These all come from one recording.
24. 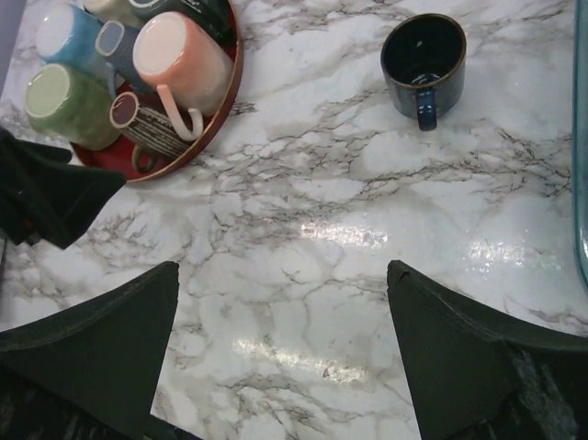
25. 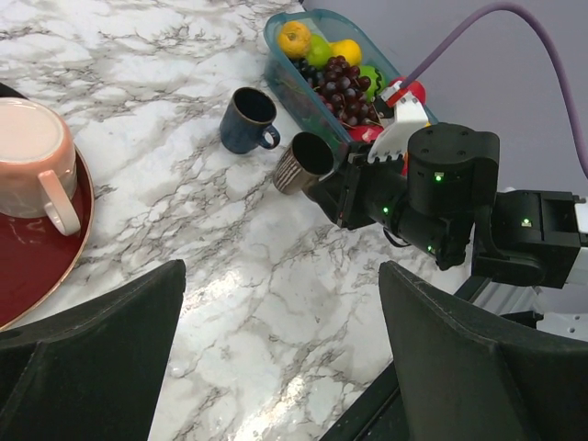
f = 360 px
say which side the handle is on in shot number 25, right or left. Left
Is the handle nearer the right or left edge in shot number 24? Right
